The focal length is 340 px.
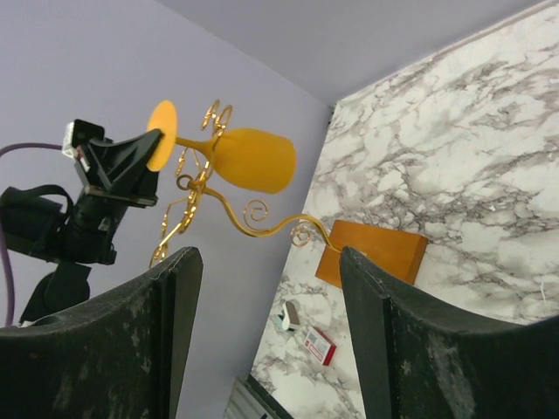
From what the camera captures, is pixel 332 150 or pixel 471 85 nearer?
pixel 471 85

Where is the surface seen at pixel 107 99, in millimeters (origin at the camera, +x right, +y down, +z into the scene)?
(-355, -230, 690)

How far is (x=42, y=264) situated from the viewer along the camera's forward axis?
625 millimetres

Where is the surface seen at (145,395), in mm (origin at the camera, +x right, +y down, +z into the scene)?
(-36, 49, 89)

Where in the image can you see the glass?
(253, 159)

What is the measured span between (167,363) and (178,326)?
14 millimetres

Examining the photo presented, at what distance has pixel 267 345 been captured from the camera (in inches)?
29.85

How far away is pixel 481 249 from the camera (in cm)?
43.2

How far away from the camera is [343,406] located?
1.716ft

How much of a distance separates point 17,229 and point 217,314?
0.484m

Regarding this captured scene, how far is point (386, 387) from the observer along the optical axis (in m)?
0.082

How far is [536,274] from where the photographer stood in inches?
14.59

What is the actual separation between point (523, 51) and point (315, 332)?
547mm

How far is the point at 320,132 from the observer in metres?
0.938

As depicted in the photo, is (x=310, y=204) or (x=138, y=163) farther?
(x=310, y=204)

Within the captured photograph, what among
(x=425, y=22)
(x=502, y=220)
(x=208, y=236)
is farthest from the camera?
(x=208, y=236)

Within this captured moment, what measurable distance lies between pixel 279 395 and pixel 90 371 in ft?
2.226

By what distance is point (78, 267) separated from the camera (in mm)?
405
